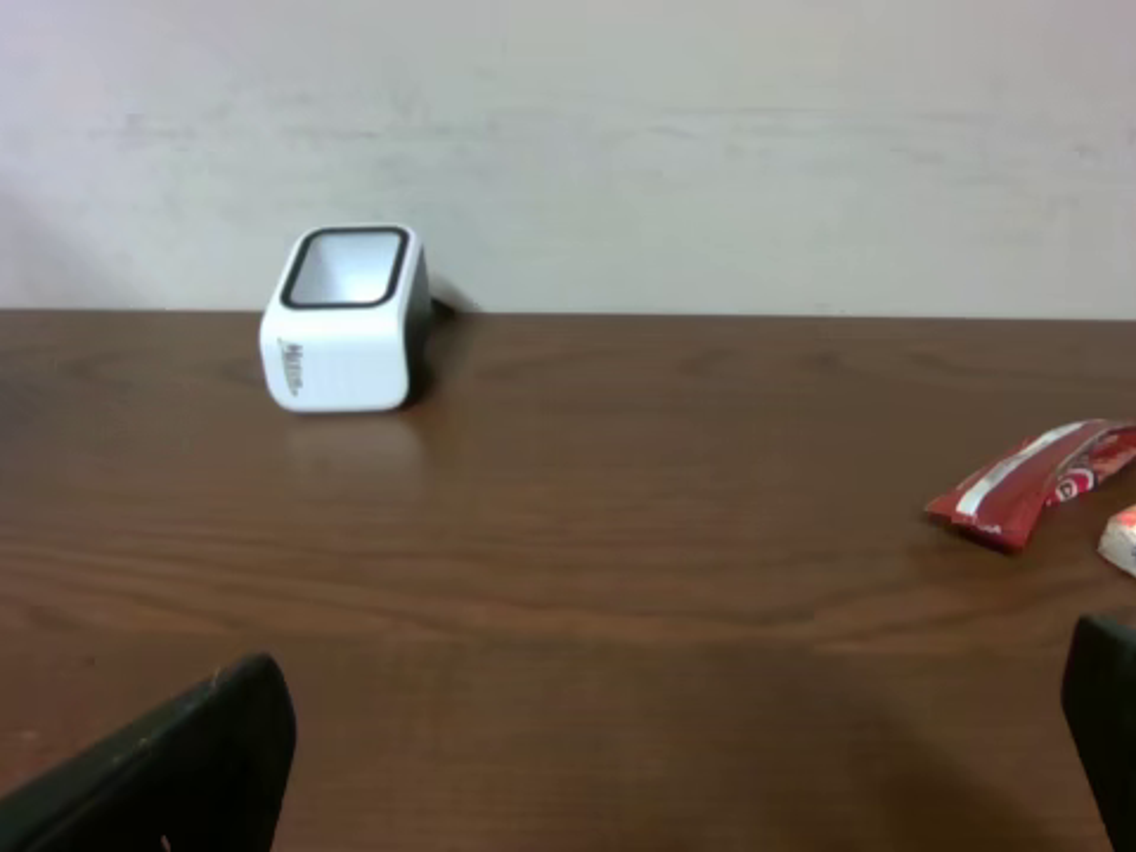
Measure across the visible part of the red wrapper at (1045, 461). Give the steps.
Physical size ≈ 3.6 cm
Endpoints: (1031, 440), (1069, 497)
Size in the image = √((1069 - 1031)² + (497 - 440)²) = 69 px
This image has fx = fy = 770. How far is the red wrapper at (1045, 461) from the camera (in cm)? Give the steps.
Depth = focal length · physical size / size in the image = 770 · 3.6 / 69 = 40.2 cm
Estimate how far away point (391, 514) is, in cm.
40.0
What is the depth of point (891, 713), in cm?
29.1
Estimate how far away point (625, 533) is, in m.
0.385
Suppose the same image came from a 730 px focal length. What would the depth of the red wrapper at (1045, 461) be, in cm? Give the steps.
Depth = focal length · physical size / size in the image = 730 · 3.6 / 69 = 38.1 cm
